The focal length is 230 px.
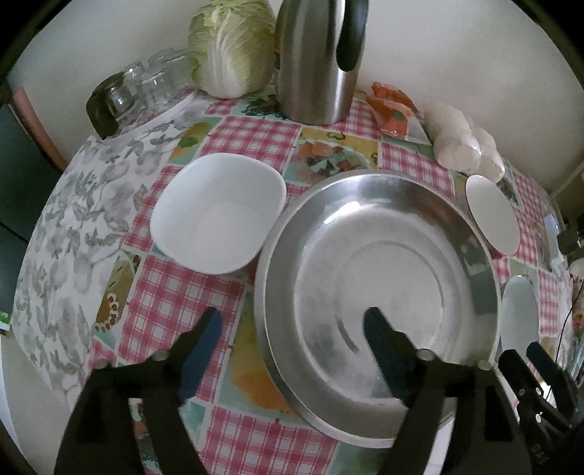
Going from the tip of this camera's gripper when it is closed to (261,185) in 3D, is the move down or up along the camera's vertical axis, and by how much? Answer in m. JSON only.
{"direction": "up", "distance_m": 0.095}

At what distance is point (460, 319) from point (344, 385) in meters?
0.14

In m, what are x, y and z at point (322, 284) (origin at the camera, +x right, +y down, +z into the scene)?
(0.025, 0.027, 0.179)

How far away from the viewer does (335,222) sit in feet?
0.64

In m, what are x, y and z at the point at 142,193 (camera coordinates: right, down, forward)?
(-0.200, -0.078, 0.246)

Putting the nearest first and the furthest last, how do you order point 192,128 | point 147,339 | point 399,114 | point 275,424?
point 275,424
point 147,339
point 399,114
point 192,128

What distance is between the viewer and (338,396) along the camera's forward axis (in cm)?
14.2

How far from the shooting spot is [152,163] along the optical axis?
267mm

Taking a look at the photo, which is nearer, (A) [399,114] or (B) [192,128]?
(A) [399,114]

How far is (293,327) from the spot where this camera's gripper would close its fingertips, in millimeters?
40

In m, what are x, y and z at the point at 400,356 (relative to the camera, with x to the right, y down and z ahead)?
(0.040, 0.038, 0.068)

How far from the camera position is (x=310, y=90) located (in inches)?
9.73

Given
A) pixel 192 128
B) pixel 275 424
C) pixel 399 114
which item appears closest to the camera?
pixel 275 424

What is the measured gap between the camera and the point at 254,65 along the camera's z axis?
25.3 cm

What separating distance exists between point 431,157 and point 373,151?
0.11 m

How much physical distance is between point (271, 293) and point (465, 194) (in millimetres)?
230

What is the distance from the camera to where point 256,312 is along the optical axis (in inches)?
5.39

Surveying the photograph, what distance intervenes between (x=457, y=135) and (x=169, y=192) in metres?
0.37

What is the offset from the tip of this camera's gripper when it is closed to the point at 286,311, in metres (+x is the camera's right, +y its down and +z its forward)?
(-0.003, 0.009, 0.031)

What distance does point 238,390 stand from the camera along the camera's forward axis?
0.558 feet

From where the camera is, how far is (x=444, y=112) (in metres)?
0.25

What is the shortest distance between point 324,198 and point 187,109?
338mm

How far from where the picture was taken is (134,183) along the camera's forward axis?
0.25 m

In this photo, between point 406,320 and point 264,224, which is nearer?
point 406,320

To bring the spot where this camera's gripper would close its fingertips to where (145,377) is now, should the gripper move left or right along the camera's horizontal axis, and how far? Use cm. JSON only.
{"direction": "left", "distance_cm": 5.0}

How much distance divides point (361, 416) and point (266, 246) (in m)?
0.14

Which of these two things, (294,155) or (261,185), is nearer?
(261,185)
